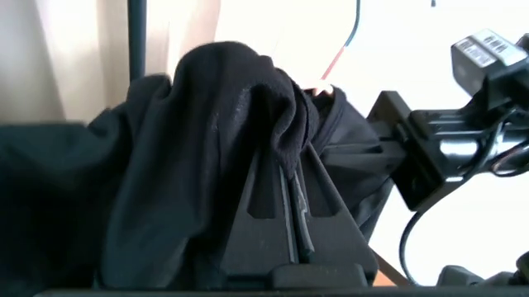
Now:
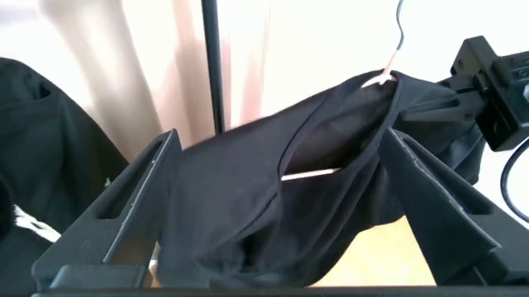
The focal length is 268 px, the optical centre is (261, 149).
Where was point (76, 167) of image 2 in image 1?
out of view
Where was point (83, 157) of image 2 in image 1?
out of view
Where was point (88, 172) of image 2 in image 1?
out of view
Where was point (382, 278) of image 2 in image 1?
out of view
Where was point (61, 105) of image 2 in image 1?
out of view
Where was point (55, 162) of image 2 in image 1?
out of view
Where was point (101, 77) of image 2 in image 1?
out of view
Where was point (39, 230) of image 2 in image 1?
out of view
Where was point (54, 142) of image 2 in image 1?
out of view
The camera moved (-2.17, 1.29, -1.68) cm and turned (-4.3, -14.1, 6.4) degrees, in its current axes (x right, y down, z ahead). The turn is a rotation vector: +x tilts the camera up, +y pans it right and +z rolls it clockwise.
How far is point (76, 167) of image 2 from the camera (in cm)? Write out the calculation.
Match in image 1: out of view, so can't triangulate
Estimated depth ≈ 44.7 cm
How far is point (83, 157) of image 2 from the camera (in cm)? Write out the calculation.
Match in image 1: out of view, so can't triangulate
Estimated depth ≈ 46.5 cm
